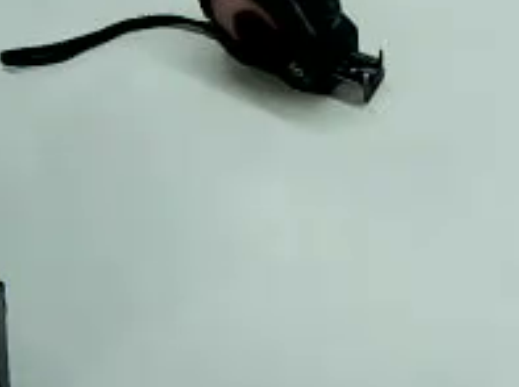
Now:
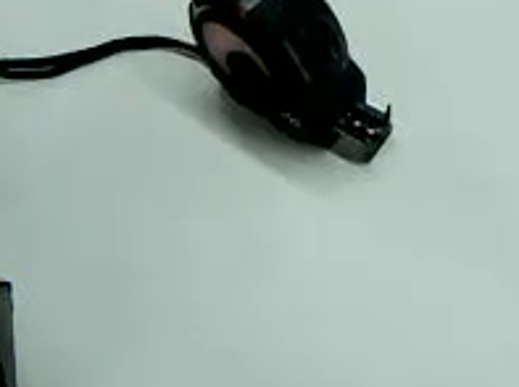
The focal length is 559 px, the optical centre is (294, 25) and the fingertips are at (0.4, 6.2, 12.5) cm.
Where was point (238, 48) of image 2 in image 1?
[246, 7]
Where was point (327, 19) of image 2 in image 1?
out of view
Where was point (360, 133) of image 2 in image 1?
[357, 77]
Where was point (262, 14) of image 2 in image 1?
out of view
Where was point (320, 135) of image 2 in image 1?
[321, 83]
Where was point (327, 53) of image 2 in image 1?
[326, 6]
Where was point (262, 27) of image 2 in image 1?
out of view
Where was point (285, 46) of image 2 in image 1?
[290, 0]
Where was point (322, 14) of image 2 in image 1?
out of view
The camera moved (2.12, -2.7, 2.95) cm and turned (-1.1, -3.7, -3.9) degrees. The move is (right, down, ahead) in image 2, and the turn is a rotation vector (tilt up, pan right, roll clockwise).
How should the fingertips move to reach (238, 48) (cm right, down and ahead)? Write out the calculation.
In image 1: (246, 7)
Lens distortion: small
Corrected for the turn = (246, 7) rotated by (1.1, 3.7, 3.9) degrees = (284, -6)
Parallax in y = -6 - 48 = -54 px
Pixels from centre = -6 - 25 = -31 px
Depth = (focal length · move down - pixels from centre · move ahead) / parallax = (559 · (-2.7) - (-31) · 2.95) / (-54) = (-1509.3 - (-91.45)) / (-54) = -1417.85 / (-54) = 26.3 cm
Right of the camera = (x - centre x) · depth / focal length = (238 - 294) · 26.3 / 559 = -2.6 cm
Down from the camera = (y - centre y) · depth / focal length = (48 - 25) · 26.3 / 559 = 1.1 cm
Offset = (right, down, depth) - fingertips = (-2.6, 1.1, 26.3) - (0.4, 6.2, 12.5) = (-3.0, -5.1, 13.8) cm
If I closed now, would that point be between the fingertips? no
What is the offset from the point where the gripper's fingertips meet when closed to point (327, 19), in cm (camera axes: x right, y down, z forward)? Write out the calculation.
In image 1: out of view, so can't triangulate
Depth by eye ≈ 26.5 cm
Right of the camera = (x - centre x) · depth / focal length = (327 - 294) · 26.5 / 559 = 1.6 cm
Down from the camera = (y - centre y) · depth / focal length = (19 - 25) · 26.5 / 559 = -0.3 cm
Offset = (right, down, depth) - fingertips = (1.6, -0.3, 26.5) - (0.4, 6.2, 12.5) = (1.2, -6.5, 14.0) cm
If I closed now, would that point be between the fingertips? no
